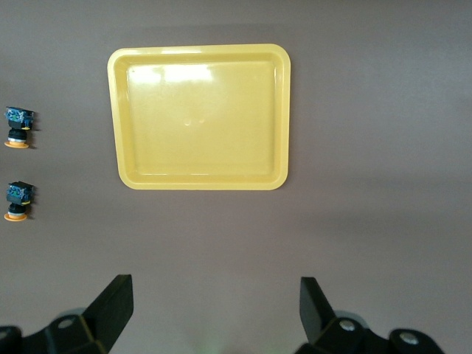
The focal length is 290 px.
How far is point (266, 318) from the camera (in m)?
0.650
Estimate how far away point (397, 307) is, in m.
0.621
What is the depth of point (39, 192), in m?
0.617
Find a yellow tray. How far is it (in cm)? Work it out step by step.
Location: (199, 119)
Edge pixels: (112, 116), (289, 116)
Size in pixels = 289 - 112 = 177 px
True size ~ 33.4 cm
Depth = focal length * true size / size in pixels = 290 * 33.4 / 177 = 54.7 cm
